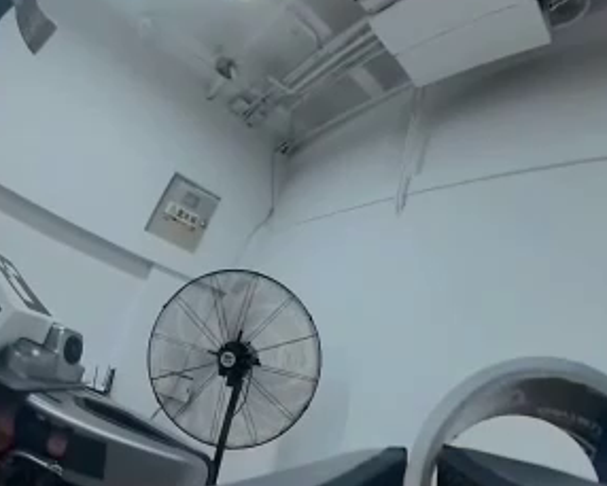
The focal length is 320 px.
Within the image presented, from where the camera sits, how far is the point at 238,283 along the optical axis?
1.51 metres

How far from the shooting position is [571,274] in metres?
0.78

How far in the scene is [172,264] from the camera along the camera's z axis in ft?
9.15

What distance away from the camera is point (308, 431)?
1403 millimetres

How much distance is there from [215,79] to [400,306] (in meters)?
2.58

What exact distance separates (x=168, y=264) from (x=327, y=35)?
6.963 feet

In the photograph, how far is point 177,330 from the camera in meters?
1.44

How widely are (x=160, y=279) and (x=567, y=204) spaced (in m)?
2.86

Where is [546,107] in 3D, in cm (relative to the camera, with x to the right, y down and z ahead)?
(109.9, -71.4, 121.4)

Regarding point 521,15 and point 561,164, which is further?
point 521,15

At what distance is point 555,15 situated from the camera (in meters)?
1.20

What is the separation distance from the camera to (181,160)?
9.494 ft

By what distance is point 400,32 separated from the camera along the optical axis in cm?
157.5

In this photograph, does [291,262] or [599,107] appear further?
[291,262]

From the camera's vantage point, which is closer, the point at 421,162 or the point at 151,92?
the point at 421,162

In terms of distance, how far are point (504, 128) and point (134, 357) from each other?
3.03 metres

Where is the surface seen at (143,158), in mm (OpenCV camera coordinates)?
(-1334, -699, 2731)

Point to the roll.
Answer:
(584, 412)
